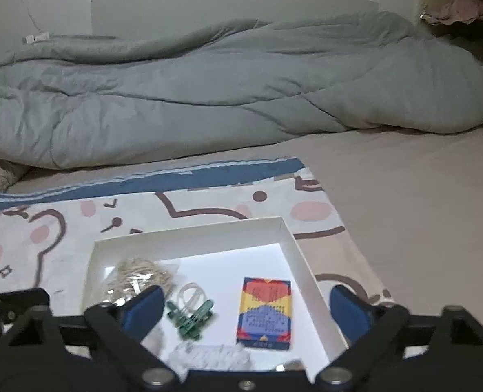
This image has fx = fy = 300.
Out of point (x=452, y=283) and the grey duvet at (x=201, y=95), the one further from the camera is the grey duvet at (x=201, y=95).
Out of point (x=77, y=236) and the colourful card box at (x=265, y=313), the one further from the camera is point (x=77, y=236).
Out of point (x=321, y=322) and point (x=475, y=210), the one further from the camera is point (x=475, y=210).
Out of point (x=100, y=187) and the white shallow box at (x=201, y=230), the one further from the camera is point (x=100, y=187).
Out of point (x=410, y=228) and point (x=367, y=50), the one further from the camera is point (x=367, y=50).
